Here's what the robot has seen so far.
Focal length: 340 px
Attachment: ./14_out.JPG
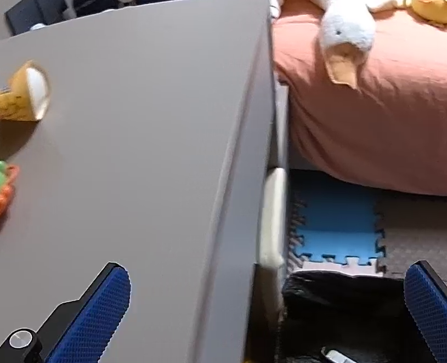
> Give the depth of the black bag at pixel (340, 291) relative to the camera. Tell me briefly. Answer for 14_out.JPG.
0.678 meters.
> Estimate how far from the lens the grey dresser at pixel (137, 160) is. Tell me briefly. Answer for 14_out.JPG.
Somewhere near 0.214 meters.
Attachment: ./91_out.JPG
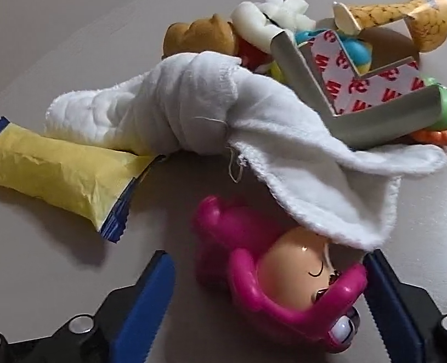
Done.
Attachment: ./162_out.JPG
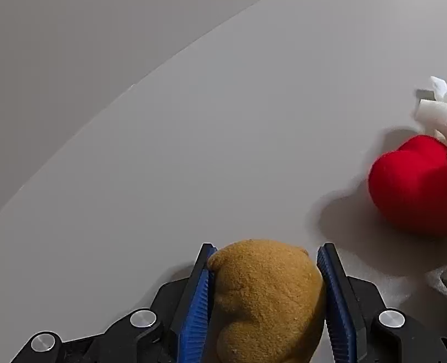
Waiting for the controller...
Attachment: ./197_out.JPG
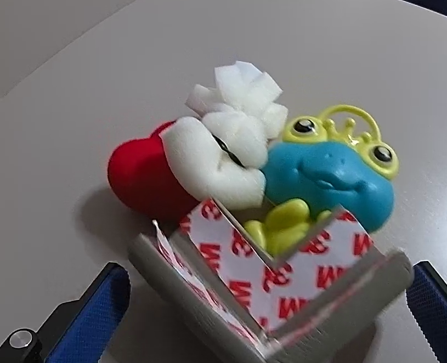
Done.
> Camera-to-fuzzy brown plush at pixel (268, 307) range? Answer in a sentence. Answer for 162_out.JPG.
Its depth is about 0.089 meters.
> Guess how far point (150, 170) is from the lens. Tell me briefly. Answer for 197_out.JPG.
Around 0.125 meters.
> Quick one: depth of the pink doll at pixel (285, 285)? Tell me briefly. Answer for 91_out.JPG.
Roughly 0.091 meters from the viewpoint.
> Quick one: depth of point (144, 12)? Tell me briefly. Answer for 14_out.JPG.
Approximately 0.386 meters.
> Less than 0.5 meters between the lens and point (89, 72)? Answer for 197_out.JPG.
Yes
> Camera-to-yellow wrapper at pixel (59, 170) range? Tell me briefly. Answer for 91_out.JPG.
0.148 meters, roughly.
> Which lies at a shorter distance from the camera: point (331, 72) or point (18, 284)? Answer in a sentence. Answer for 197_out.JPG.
That would be point (18, 284).
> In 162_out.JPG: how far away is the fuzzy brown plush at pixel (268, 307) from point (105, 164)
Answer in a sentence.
That's roughly 0.118 meters.
